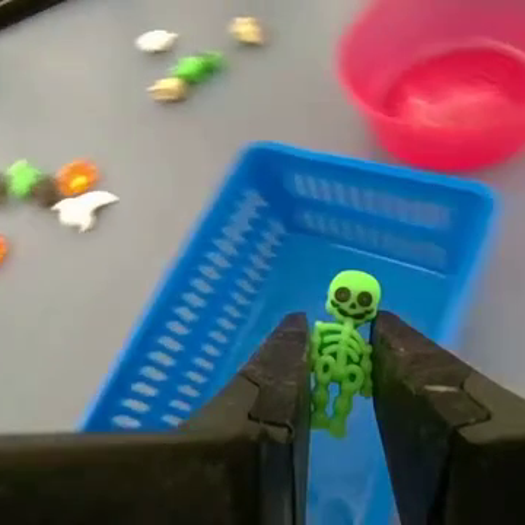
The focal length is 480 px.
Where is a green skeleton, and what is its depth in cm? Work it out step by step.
Position in the image: (343, 346)
Opposite edges: (334, 436), (350, 270)
Size in the image = √((350 - 334)² + (436 - 270)²) = 167 px
Physical size ≈ 3.5 cm
Depth = focal length × physical size / size in the image = 480 × 3.5 / 167 = 10.1 cm
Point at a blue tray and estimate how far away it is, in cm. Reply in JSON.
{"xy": [266, 292], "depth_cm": 24.2}
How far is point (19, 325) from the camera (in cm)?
28.5
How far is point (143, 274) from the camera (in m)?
0.28
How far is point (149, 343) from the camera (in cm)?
18.9
